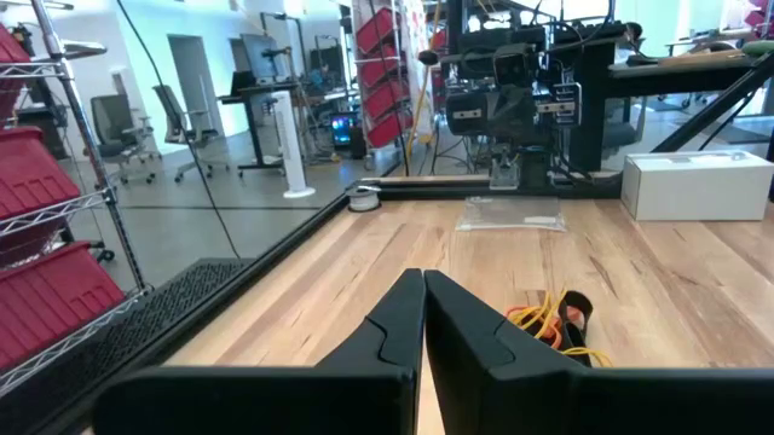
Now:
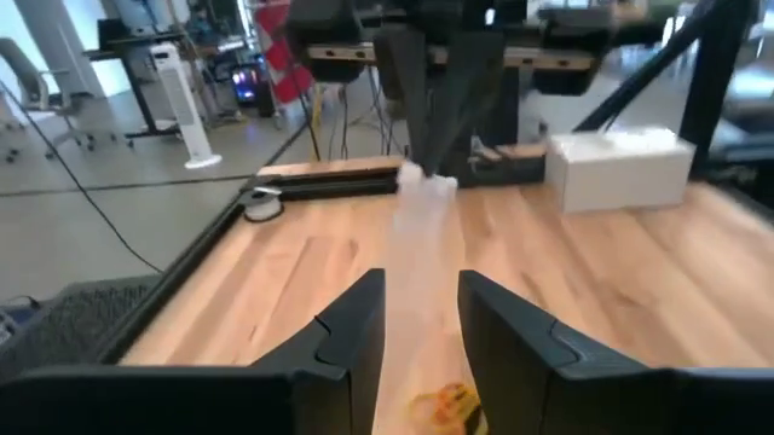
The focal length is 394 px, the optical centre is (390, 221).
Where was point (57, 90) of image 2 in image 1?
[191, 127]
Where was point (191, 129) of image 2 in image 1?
[292, 164]
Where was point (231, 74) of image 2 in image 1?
[331, 120]
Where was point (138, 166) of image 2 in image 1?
[245, 192]
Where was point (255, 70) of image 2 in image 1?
[353, 118]
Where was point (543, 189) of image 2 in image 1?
[619, 203]
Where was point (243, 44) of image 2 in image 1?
[345, 95]
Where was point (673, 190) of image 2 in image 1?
[753, 207]
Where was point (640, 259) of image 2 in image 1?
[709, 254]
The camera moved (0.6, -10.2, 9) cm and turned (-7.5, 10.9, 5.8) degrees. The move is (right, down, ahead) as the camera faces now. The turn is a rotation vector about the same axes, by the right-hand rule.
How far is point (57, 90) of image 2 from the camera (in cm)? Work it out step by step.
Same point in image 1: (191, 127)
Lens distortion: small
Without the rotation = (191, 127) rotated by (7.5, -10.9, -5.8) degrees = (61, 82)
Disparity in y = 82 - 90 = -8 px, too small to triangulate
Depth by eye ≈ 397.8 cm
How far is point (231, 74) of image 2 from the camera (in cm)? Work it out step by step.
Same point in image 1: (331, 120)
Lens distortion: small
Without the rotation = (331, 120) rotated by (7.5, -10.9, -5.8) degrees = (233, 67)
Disparity in y = 67 - 74 = -7 px, too small to triangulate
Depth by eye ≈ 432.2 cm
